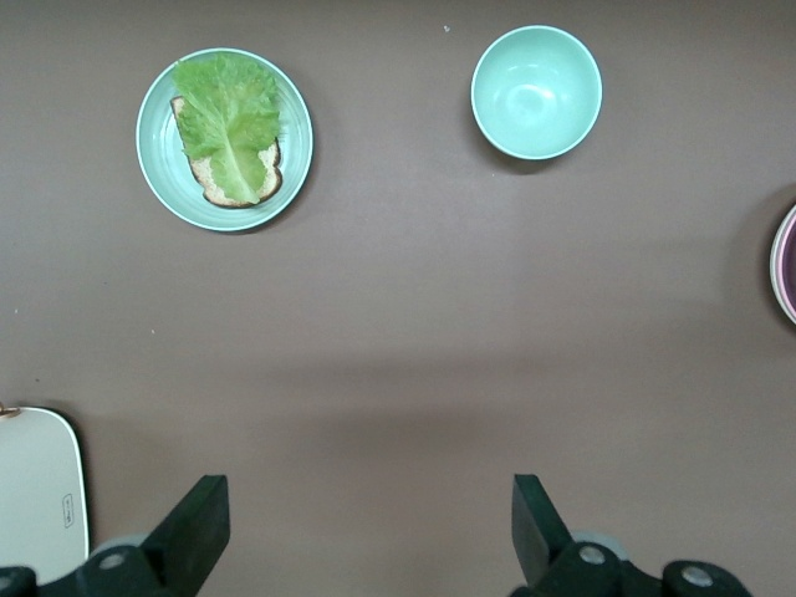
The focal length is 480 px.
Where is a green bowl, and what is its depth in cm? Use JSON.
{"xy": [537, 83], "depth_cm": 53.3}
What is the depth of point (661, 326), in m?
0.565
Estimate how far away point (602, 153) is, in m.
0.551
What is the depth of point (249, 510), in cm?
59.8
